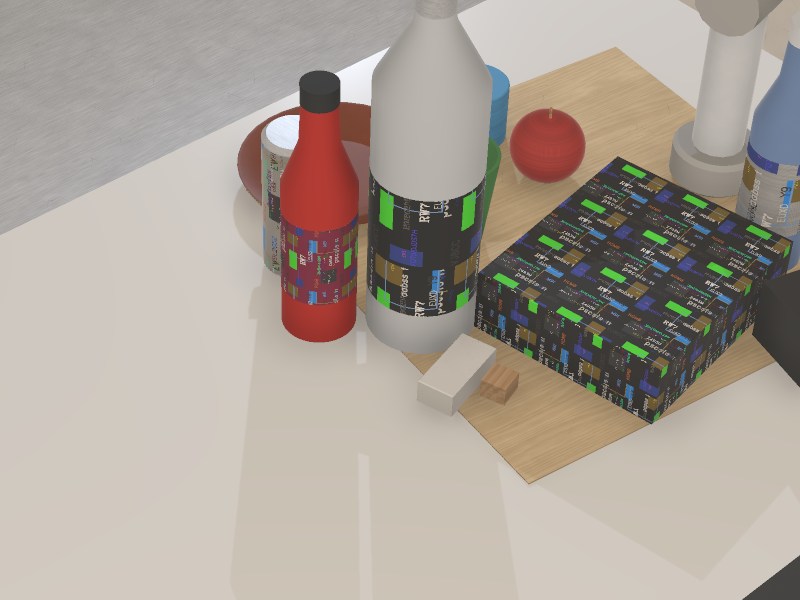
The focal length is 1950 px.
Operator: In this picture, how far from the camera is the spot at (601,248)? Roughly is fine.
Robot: About 5 feet.
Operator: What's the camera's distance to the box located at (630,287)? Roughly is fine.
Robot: Its depth is about 5 feet.
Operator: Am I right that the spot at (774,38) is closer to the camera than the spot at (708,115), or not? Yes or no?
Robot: No
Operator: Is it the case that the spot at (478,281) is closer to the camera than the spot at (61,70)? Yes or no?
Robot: Yes
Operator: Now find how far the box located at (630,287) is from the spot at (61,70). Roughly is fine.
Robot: About 6 feet, straight-line.
